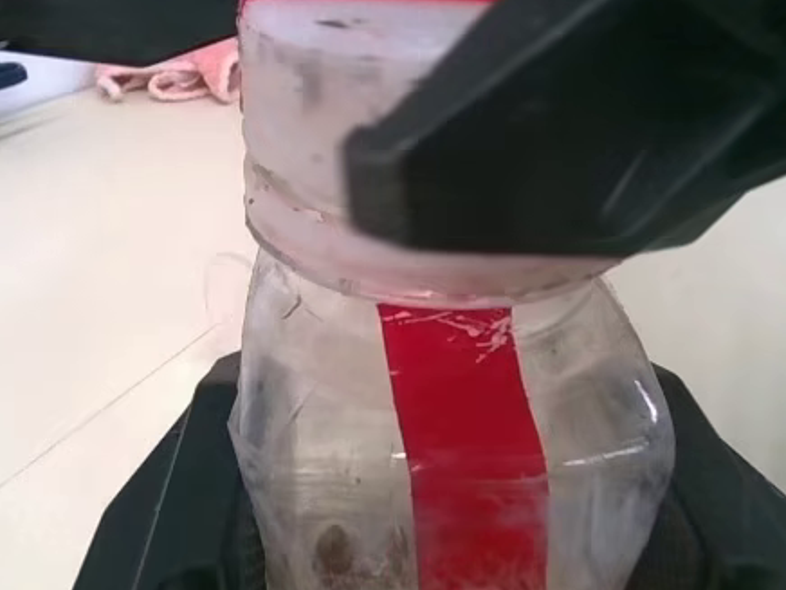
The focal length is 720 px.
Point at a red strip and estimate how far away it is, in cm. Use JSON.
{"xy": [478, 470], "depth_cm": 5.8}
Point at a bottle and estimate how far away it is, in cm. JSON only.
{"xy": [455, 433], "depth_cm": 5.9}
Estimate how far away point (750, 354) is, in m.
0.33
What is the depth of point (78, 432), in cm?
28.9
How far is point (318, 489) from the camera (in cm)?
6.1
